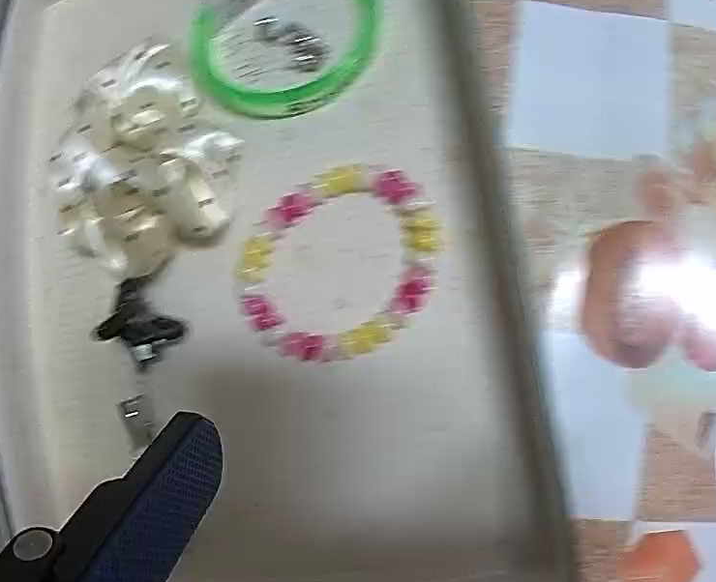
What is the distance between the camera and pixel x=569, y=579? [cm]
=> 16.3 centimeters
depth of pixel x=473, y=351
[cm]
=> 20.1 centimeters
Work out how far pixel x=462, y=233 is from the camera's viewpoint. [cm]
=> 20.6 centimeters
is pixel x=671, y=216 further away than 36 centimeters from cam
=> No
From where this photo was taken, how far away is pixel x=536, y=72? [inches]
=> 8.3 inches
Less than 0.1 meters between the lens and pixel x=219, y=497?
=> No
